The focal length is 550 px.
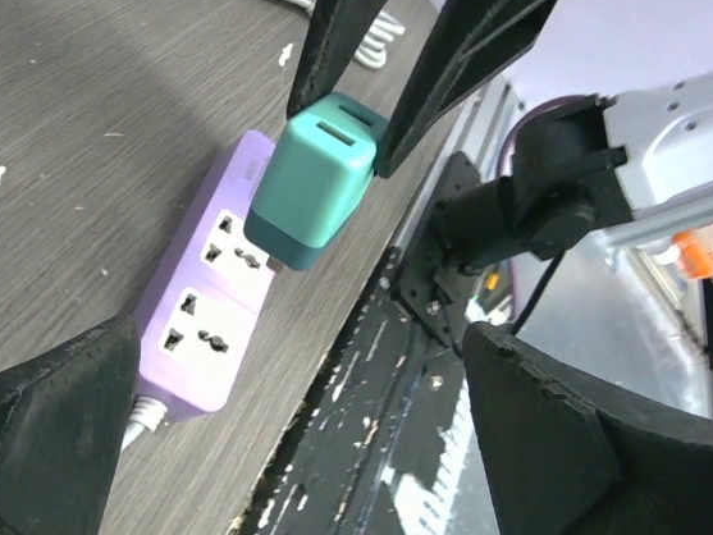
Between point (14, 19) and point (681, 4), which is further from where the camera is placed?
point (681, 4)

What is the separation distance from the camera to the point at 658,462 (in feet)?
0.23

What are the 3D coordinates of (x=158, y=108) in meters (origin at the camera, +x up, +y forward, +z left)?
(0.091, 0.307, 0.114)

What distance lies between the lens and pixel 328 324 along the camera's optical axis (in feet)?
1.15

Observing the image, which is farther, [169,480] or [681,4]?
[681,4]

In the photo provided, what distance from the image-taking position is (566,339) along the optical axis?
1.895ft

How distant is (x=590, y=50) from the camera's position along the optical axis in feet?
2.09

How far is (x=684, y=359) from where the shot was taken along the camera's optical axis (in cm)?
82.2

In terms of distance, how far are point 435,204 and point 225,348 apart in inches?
10.27

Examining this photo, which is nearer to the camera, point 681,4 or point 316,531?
point 316,531

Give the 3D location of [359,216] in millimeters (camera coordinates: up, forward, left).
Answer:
(37, 405, -1)

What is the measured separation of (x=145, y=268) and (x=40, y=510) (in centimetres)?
19.3

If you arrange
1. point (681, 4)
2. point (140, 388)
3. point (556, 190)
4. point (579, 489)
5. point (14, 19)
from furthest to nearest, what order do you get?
point (681, 4)
point (556, 190)
point (14, 19)
point (140, 388)
point (579, 489)

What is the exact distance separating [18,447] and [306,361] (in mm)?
248

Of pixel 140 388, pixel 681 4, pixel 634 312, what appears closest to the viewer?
pixel 140 388

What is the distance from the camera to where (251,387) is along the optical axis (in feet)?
0.97

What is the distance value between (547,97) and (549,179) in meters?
0.37

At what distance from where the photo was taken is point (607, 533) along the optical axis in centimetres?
8.0

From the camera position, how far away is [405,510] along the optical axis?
34.4cm

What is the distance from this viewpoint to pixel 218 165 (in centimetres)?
30.4

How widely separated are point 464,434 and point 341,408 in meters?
0.12

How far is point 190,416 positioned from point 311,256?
0.12 metres

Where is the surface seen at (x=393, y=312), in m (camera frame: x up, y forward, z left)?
(-0.032, 0.398, -0.025)
